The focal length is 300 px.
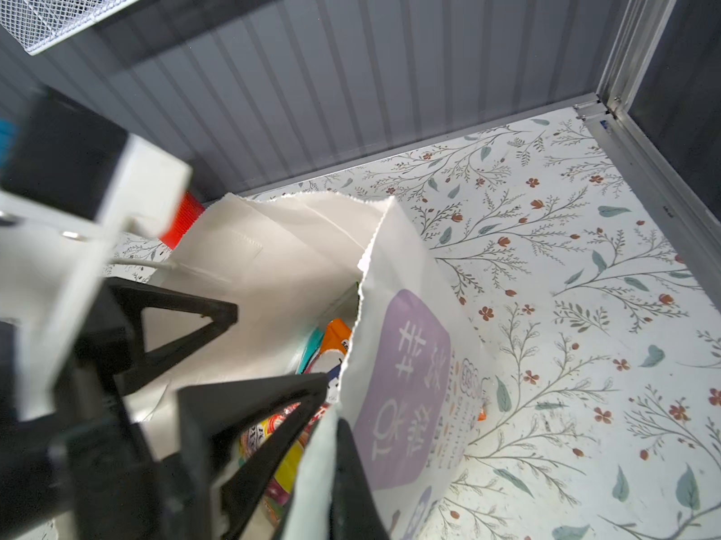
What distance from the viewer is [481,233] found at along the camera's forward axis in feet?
1.493

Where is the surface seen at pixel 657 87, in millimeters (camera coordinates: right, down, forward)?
(429, -251, 482)

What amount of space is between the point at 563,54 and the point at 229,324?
0.621 meters

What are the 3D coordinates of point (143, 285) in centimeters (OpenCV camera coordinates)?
(-12.9, 0.9, 16.9)

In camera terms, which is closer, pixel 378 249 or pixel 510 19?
pixel 378 249

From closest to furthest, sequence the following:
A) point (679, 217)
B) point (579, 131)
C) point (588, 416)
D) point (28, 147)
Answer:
point (28, 147) < point (588, 416) < point (679, 217) < point (579, 131)

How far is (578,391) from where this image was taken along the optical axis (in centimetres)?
33.6

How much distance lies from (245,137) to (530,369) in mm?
593

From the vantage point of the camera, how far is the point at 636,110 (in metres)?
0.532

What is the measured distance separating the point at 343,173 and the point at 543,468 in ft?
1.661

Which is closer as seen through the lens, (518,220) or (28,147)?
(28,147)

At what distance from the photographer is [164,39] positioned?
0.442m

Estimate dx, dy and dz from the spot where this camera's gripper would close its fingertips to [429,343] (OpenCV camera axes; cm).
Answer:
(4.3, -1.5, 5.8)

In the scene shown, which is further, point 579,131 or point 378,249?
point 579,131

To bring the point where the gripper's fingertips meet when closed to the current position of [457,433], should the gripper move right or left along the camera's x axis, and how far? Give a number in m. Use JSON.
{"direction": "right", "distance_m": 0.072}

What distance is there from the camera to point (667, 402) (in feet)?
1.038

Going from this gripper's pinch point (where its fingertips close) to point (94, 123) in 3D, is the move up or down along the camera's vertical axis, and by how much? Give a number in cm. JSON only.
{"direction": "up", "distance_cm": 9.4}

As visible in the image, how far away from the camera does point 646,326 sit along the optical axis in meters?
0.350

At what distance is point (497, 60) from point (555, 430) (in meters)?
0.500

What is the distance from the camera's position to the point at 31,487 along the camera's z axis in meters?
0.087

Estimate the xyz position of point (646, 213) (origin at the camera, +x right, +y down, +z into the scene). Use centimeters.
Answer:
(35.1, -6.7, 41.0)

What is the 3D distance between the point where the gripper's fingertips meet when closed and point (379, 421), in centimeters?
2.9

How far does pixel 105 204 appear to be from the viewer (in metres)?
0.091

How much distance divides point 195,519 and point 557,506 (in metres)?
0.333

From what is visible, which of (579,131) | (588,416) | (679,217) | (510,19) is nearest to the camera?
(588,416)

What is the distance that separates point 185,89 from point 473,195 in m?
0.521

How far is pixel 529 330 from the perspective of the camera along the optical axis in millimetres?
375
